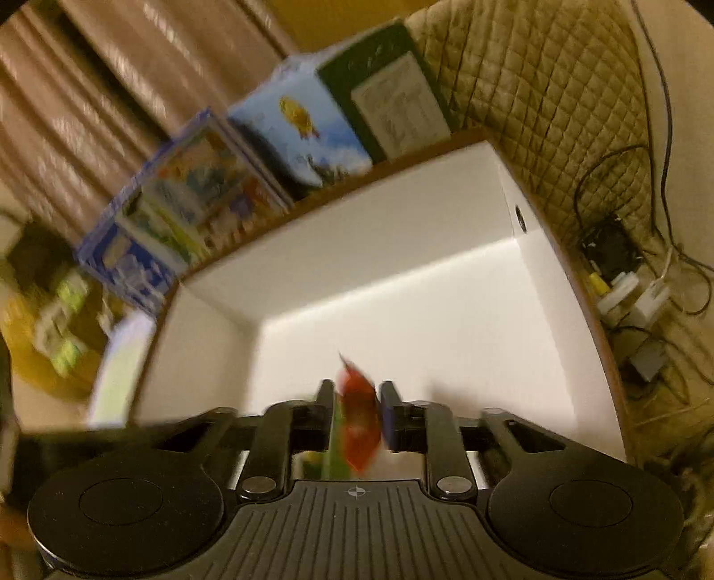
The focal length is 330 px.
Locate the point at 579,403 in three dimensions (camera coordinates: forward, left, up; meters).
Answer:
(0.153, -0.127, -0.054)

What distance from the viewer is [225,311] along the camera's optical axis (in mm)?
379

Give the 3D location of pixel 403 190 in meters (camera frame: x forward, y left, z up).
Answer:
(0.242, -0.037, 0.091)

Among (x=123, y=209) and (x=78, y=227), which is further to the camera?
(x=78, y=227)

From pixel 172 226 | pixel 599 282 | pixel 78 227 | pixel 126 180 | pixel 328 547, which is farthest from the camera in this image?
pixel 78 227

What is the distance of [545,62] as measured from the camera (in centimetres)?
31.1

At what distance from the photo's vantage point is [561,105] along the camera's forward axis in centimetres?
35.1

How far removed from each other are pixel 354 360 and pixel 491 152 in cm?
20.8

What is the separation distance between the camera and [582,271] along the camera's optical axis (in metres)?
0.51

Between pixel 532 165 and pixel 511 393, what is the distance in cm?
38.2

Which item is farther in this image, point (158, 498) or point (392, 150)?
point (392, 150)

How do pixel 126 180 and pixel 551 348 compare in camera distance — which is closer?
pixel 551 348

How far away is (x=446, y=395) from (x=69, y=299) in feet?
5.43

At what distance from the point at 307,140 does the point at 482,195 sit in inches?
7.48

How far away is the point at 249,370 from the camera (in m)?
0.37

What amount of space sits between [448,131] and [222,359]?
1.201 ft

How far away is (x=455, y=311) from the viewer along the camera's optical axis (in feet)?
0.89

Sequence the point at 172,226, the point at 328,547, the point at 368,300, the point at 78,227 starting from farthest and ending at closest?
the point at 78,227
the point at 172,226
the point at 368,300
the point at 328,547

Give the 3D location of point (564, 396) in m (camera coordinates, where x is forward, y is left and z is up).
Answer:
(0.188, -0.141, -0.059)

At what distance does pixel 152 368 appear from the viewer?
282 mm

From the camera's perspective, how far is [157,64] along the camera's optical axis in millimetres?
864

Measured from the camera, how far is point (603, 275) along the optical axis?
48.3 centimetres

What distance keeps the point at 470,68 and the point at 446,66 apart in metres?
0.03
